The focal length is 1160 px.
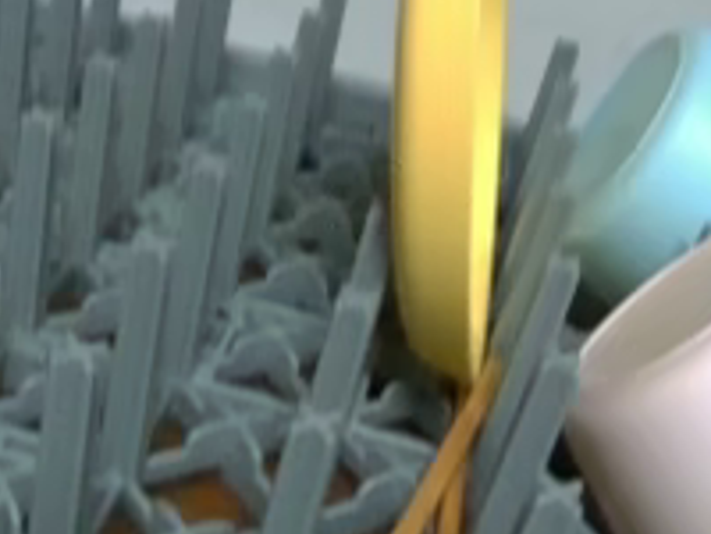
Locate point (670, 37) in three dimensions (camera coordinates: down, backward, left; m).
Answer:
(-0.085, -0.439, -0.117)

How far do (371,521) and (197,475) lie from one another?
5.5 cm

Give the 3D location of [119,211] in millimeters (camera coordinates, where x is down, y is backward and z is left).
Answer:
(-22, -462, 95)

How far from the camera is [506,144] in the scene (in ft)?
1.90

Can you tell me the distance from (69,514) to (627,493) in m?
0.15

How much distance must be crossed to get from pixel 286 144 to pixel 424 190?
9.05 inches

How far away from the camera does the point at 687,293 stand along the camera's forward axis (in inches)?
12.90

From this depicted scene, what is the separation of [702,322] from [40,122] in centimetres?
19.8

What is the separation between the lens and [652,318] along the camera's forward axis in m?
0.33

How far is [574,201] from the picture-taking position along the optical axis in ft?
1.39

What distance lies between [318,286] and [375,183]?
10.7cm

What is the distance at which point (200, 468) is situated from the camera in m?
0.35

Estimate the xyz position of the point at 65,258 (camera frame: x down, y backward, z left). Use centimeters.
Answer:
(-0.3, -42.0, 10.7)

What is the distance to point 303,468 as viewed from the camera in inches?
9.74

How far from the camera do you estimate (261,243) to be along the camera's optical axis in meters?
0.47

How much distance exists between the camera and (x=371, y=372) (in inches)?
15.64

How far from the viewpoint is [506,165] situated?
0.57 m

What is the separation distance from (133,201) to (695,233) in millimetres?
219
